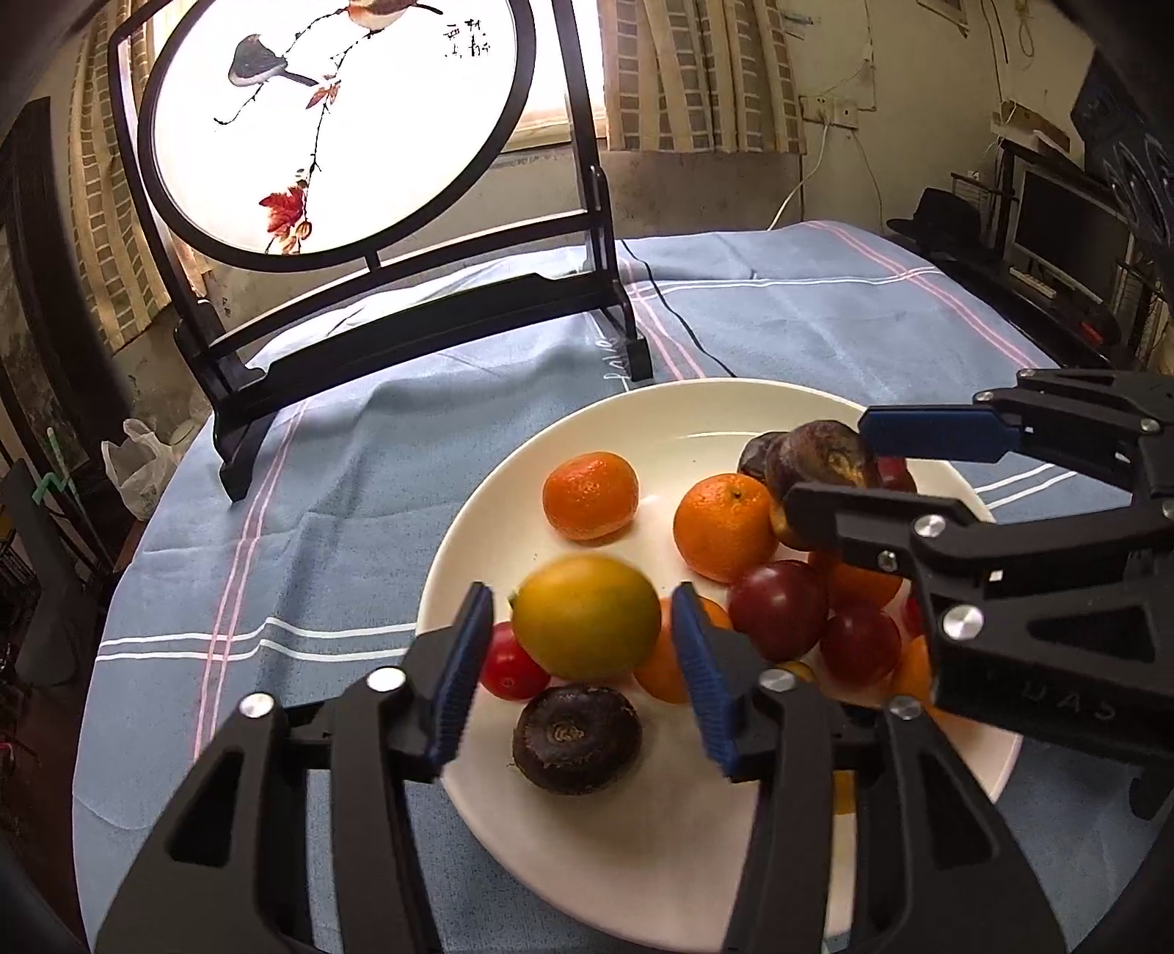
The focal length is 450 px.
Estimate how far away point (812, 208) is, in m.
0.864
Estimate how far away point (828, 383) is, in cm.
28.0
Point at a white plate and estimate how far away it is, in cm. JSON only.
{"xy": [642, 859], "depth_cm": 10.8}
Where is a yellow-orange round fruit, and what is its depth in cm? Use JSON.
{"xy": [593, 492], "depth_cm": 18.9}
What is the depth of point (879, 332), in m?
0.318
